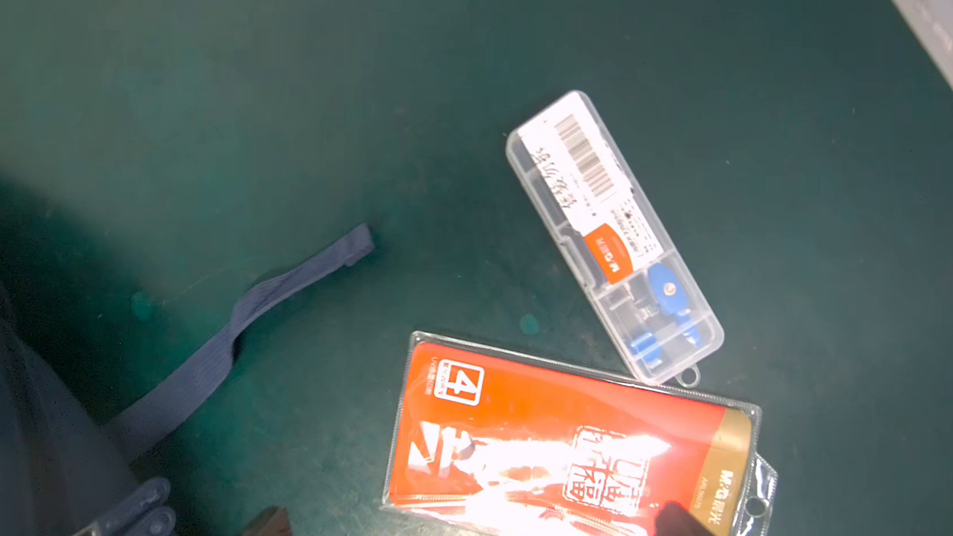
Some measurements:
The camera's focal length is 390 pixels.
the red packet lateral displacement from the jaws = right by 48 millimetres
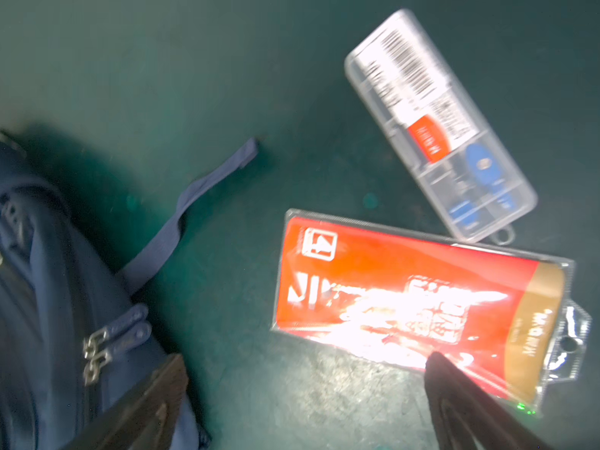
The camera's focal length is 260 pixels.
the red packet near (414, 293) lateral displacement from the jaws = right by 75 millimetres
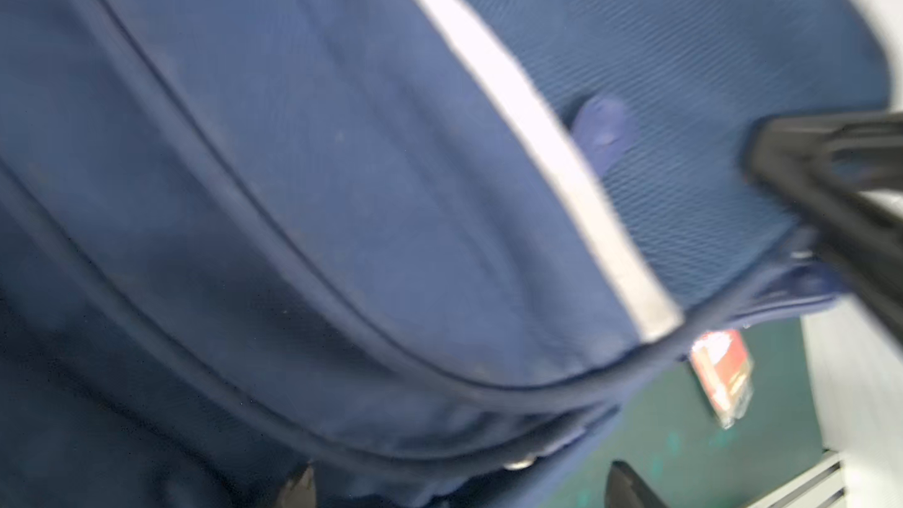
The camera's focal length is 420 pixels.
the red packet near (722, 371) lateral displacement from the jaws = right by 250 millimetres
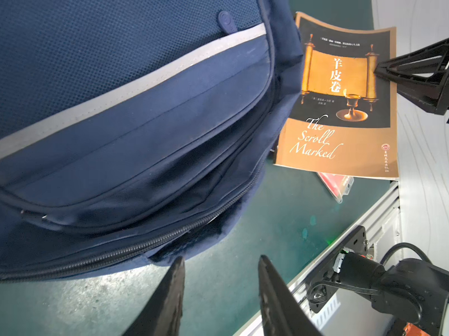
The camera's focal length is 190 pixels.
the zip near (129, 250) lateral displacement from the jaws = left by 61 millimetres
